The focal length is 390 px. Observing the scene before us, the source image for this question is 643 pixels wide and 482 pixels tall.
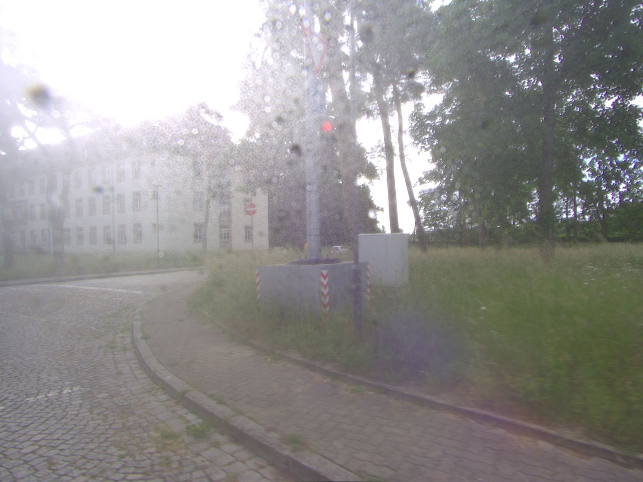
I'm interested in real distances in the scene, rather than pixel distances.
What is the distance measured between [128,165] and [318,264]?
4732 centimetres

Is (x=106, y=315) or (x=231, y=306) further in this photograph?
(x=106, y=315)

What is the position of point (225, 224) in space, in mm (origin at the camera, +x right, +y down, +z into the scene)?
(-12031, -2006, 50348)

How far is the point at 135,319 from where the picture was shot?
848 centimetres

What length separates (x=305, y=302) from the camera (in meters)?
5.88

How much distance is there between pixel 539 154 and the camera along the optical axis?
14.6 metres

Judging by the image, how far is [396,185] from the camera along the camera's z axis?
18.1m

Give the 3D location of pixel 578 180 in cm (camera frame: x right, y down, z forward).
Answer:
(1062, -241, 1584)

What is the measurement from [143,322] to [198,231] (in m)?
40.4

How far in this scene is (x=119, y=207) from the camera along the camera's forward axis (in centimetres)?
4816

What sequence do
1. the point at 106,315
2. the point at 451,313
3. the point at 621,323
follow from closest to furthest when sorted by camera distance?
the point at 621,323 < the point at 451,313 < the point at 106,315

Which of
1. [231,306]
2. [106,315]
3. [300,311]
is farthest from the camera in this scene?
[106,315]

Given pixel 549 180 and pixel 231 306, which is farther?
pixel 549 180

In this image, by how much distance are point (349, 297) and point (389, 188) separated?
44.3 ft

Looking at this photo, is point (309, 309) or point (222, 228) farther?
point (222, 228)

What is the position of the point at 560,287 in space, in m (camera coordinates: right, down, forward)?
(2.77, 0.52, 4.44)

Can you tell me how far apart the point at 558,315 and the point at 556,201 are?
1517 cm

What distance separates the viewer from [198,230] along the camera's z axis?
154 feet

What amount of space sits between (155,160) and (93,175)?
12288 millimetres

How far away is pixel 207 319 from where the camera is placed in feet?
25.4

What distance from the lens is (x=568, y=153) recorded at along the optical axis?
52.1 ft

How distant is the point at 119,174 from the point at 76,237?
38.5 feet

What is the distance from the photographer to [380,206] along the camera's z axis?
2367 cm
